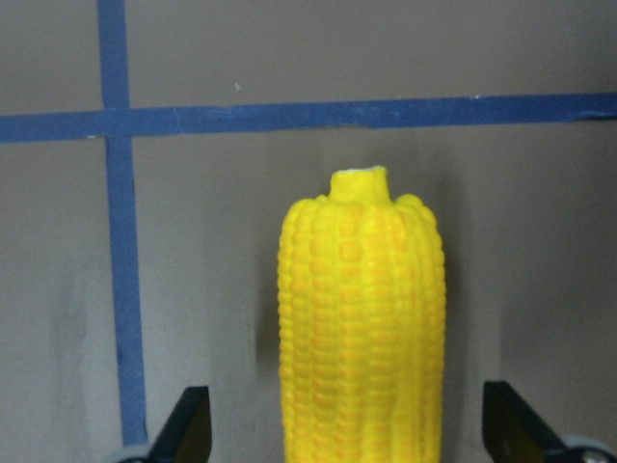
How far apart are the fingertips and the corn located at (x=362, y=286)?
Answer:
5.8 cm
